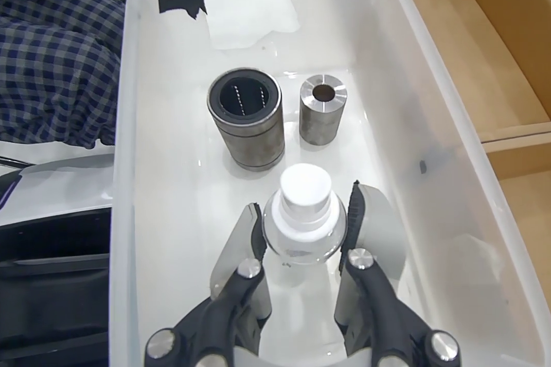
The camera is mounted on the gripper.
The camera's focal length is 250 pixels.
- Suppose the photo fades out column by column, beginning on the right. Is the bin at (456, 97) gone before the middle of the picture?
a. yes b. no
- a. yes
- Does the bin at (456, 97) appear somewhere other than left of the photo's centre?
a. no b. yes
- b. yes
